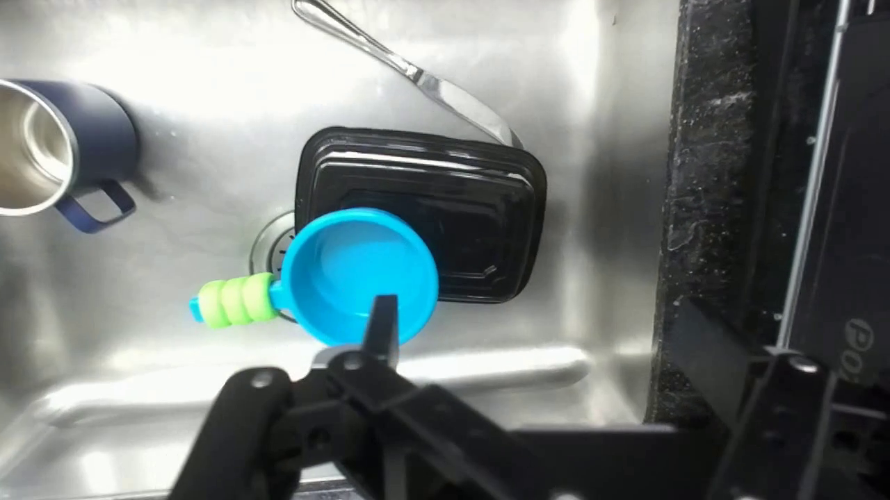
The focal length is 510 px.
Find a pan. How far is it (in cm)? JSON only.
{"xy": [348, 257], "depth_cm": 40.9}
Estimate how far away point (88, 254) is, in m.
0.456
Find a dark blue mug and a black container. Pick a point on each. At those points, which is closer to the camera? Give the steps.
Dark blue mug: pixel (105, 139), depth ≈ 37.8 cm
Black container: pixel (480, 215), depth ≈ 42.8 cm
Depths: 37.8 < 42.8
Answer: dark blue mug
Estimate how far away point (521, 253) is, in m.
0.445
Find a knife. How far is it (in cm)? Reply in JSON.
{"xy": [452, 98], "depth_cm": 43.6}
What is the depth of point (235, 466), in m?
0.084
